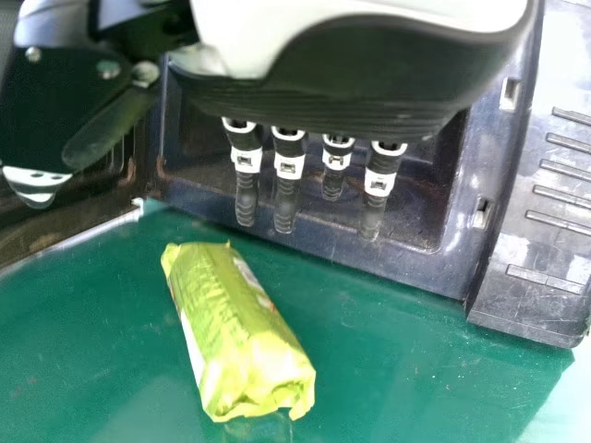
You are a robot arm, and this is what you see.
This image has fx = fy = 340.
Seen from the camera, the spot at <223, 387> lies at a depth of 5 inches.
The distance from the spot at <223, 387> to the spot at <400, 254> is 6 inches.
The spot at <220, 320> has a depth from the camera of 6 inches.
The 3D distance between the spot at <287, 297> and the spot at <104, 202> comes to 8 inches.
